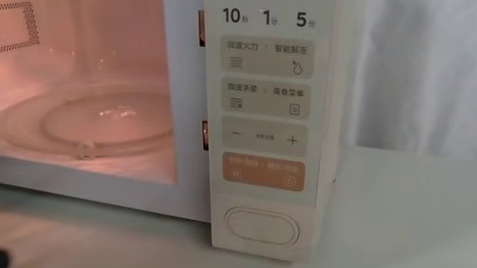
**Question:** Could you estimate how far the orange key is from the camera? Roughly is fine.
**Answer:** About 28 cm

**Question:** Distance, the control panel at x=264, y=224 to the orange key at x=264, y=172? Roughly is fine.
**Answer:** About 4 cm

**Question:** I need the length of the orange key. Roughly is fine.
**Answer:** About 6 cm

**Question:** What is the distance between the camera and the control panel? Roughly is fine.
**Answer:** About 30 cm

